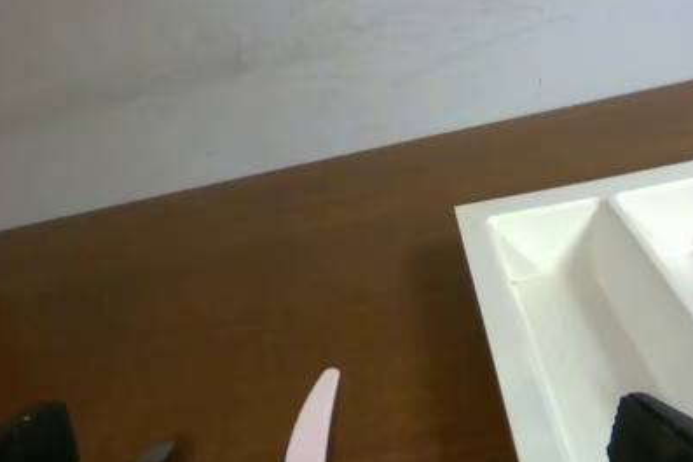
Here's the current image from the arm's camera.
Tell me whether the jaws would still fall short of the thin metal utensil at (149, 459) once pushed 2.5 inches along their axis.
Yes.
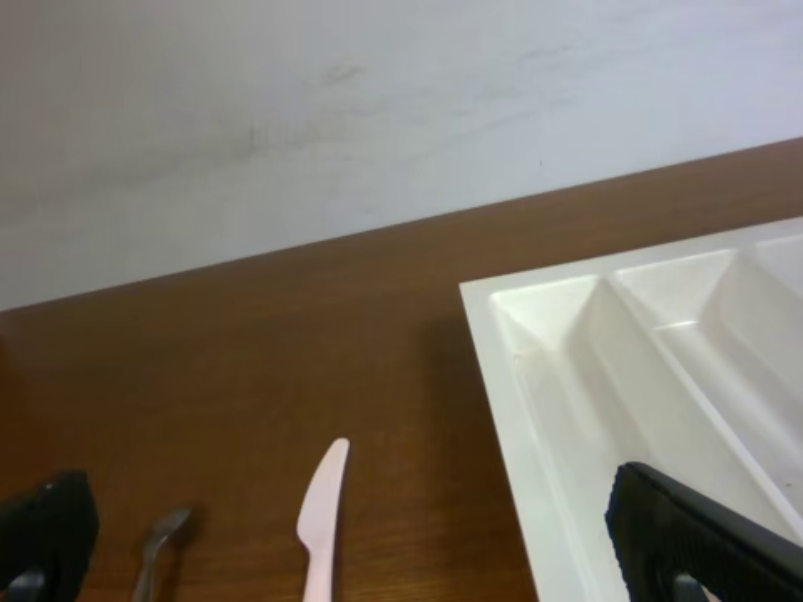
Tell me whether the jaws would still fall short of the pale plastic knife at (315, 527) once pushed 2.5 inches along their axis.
Yes.
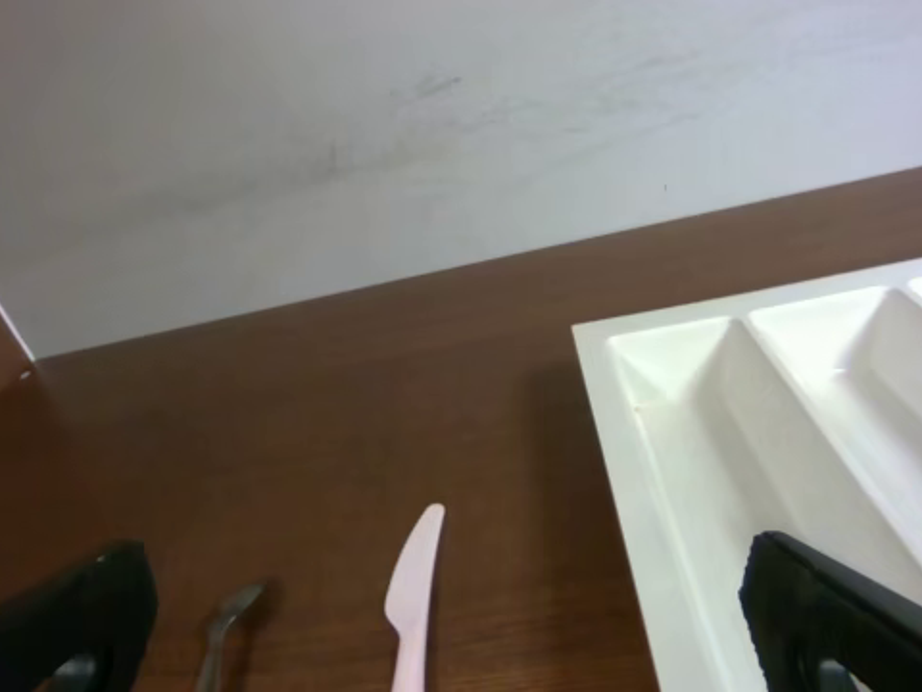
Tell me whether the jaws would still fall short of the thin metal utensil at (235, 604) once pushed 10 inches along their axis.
No.
